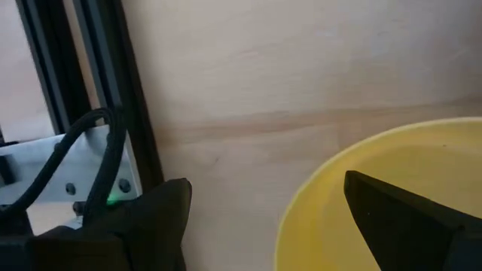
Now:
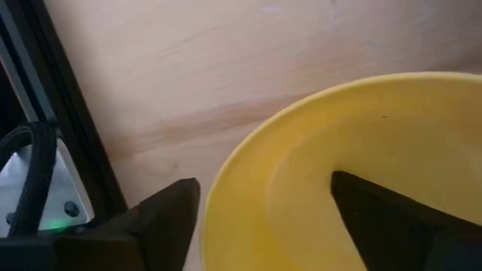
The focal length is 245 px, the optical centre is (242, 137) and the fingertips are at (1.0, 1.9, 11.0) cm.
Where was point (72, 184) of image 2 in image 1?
[129, 164]
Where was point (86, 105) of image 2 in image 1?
[144, 96]
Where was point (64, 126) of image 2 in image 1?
[127, 112]
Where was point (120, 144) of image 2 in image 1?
[169, 133]
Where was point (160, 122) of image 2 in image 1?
[208, 119]
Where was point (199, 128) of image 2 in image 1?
[243, 128]
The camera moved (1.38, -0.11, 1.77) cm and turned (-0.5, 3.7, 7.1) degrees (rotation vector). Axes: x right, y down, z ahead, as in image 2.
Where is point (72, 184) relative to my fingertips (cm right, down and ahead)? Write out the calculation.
Same point in image 1: (129, 164)
Lens distortion: small
Without the rotation = (129, 164) rotated by (0.5, -3.7, -7.1) degrees = (114, 178)
Parallax in x = 114 − 72 = 42 px
Pixels from centre = 114 − 242 = -128 px
Depth = (focal length × move right − pixels from centre × move ahead) / parallax = (245 × 1.38 − (-128) × 1.77) / 42 = (338.1 − (-226.56)) / 42 = 564.66 / 42 = 13.4 cm
Right of the camera = (x − centre x) × depth / focal length = (72 − 242) × 13.4 / 245 = -9.3 cm
Down from the camera = (y − centre y) × depth / focal length = (184 − 137) × 13.4 / 245 = 2.6 cm
From the fingertips = (right, down, depth) − fingertips = (-9.3, 2.6, 13.4) − (1.0, 1.9, 11.0) = (-10.3, 0.7, 2.4) cm
Would closing now pinch that exact spot? no
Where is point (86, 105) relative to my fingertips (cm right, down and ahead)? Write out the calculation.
Same point in image 1: (144, 96)
Lens distortion: small
Without the rotation = (144, 96) rotated by (0.5, -3.7, -7.1) degrees = (120, 106)
Parallax in x = 120 − 86 = 34 px
Pixels from centre = 120 − 242 = -122 px
Depth = (focal length × move right − pixels from centre × move ahead) / parallax = (245 × 1.38 − (-122) × 1.77) / 34 = (338.1 − (-215.94)) / 34 = 554.04 / 34 = 16.3 cm
Right of the camera = (x − centre x) × depth / focal length = (86 − 242) × 16.3 / 245 = -10.4 cm
Down from the camera = (y − centre y) × depth / focal length = (105 − 137) × 16.3 / 245 = -2.1 cm
From the fingertips = (right, down, depth) − fingertips = (-10.4, -2.1, 16.3) − (1.0, 1.9, 11.0) = (-11.4, -4.0, 5.3) cm
Would closing now pinch that exact spot? no
